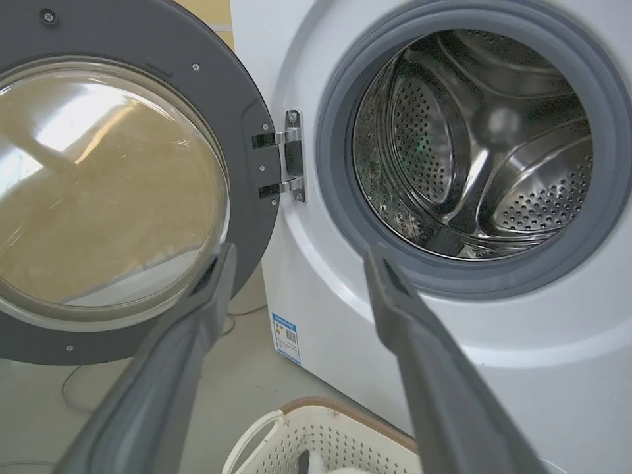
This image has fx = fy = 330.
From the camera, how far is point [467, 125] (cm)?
68.1 centimeters
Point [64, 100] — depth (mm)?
300 millimeters
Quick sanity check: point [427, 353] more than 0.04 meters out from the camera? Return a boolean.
true
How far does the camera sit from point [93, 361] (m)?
0.418 meters
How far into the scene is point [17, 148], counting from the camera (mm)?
291 millimeters
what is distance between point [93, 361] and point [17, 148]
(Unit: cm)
29.0 centimeters
